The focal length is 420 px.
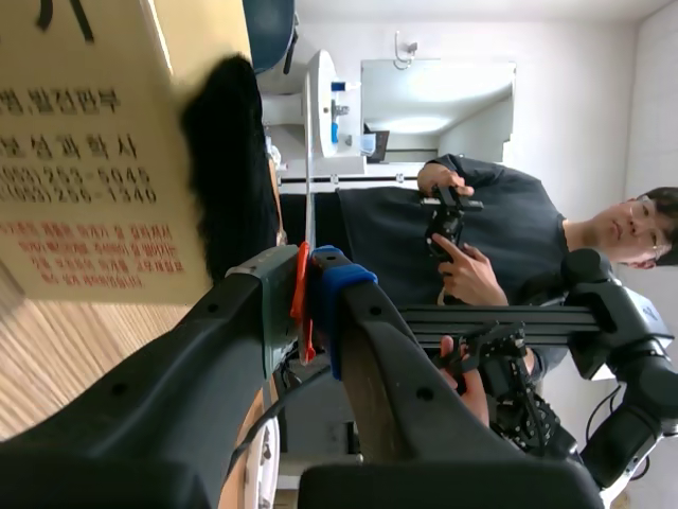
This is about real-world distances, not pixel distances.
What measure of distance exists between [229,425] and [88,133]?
0.109 meters

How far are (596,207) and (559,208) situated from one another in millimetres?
223

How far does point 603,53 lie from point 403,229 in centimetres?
227.9

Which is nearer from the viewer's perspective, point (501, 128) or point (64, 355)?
point (64, 355)

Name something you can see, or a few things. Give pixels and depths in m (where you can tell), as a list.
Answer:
- cardboard box [85,148]: 0.140 m
- person [498,228]: 1.037 m
- thin flat strip [307,138]

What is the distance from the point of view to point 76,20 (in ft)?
0.371

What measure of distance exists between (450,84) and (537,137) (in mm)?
627

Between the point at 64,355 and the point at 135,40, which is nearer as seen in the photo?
the point at 135,40

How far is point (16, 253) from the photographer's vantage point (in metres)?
0.178

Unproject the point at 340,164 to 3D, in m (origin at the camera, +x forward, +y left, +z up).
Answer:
(2.276, 0.026, 0.477)

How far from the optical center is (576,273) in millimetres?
908

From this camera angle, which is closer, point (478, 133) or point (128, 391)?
point (128, 391)

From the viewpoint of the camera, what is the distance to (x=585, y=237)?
3.387 ft

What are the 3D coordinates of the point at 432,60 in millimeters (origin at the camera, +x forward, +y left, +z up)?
(2473, -525, 1147)

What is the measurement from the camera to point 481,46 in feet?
8.036

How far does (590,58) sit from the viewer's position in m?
2.422

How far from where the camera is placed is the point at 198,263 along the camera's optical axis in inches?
6.78

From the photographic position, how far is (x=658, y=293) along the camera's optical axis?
2.244 meters
